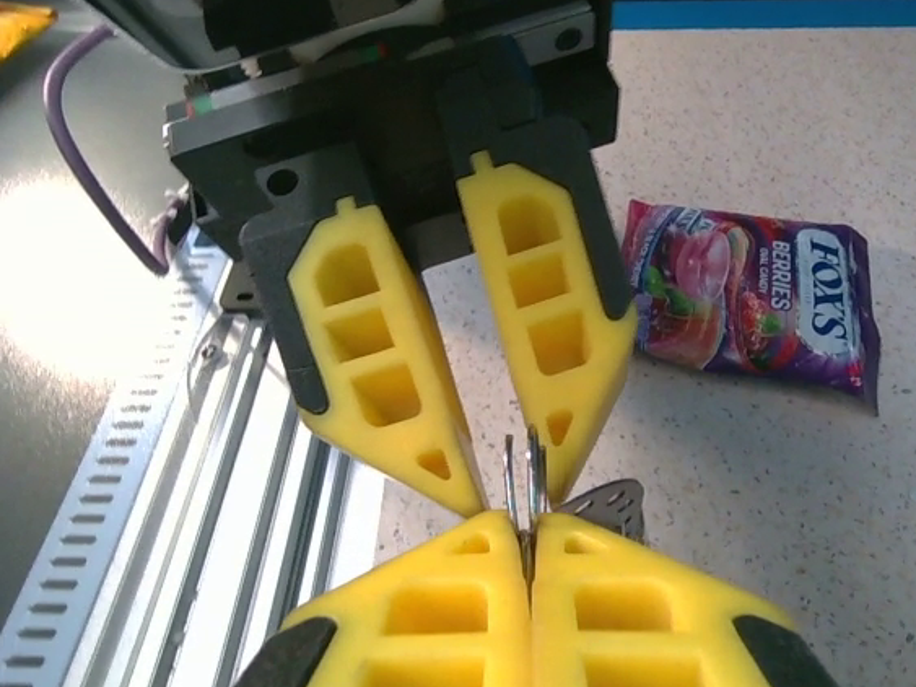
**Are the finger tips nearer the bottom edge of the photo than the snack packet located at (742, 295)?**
Yes.

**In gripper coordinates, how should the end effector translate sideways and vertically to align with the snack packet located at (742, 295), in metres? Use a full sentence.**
The alignment correction needed for the snack packet located at (742, 295) in the tool frame is 0.127 metres right and 0.086 metres down.

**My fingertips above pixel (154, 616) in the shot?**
Yes.

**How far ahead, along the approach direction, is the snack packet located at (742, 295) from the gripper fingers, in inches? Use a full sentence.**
Along the gripper's pointing direction, the snack packet located at (742, 295) lies ahead of the fingertips by 10.8 inches.

